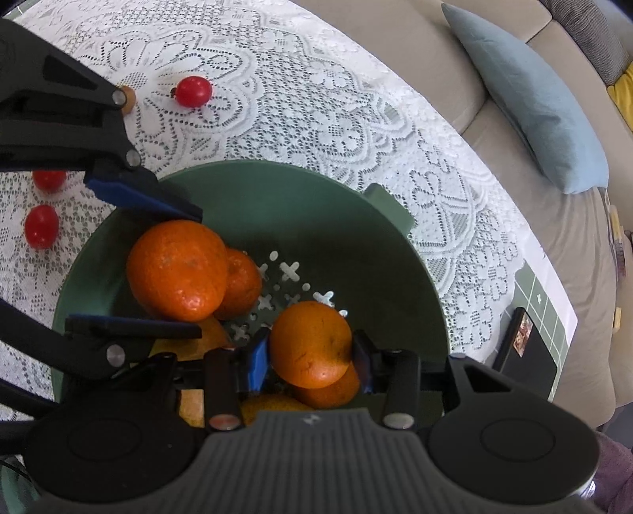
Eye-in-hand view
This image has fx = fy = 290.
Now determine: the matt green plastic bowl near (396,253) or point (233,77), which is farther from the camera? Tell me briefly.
I'd go with point (233,77).

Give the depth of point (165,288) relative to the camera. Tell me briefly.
I'd say 0.104 meters.

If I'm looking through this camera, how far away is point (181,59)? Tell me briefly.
Its depth is about 0.226 meters.

